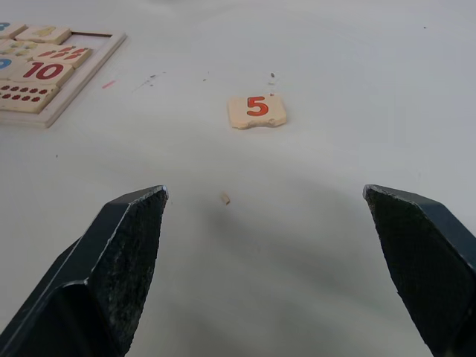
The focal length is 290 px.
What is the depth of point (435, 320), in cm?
6.6
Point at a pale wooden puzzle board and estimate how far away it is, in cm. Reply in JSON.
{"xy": [47, 117], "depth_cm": 18.0}
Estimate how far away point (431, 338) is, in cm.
6.8
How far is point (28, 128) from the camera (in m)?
0.178
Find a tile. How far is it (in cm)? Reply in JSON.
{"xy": [263, 111], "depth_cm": 18.6}
